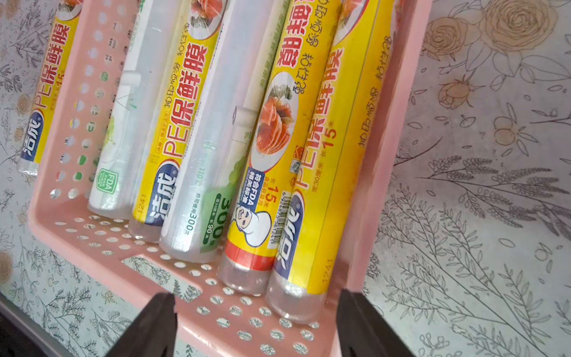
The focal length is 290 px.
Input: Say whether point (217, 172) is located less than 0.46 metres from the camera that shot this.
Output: yep
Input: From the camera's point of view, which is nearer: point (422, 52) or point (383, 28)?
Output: point (383, 28)
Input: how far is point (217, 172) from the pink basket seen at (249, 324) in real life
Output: 0.098 metres
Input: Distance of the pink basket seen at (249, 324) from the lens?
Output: 0.194 metres
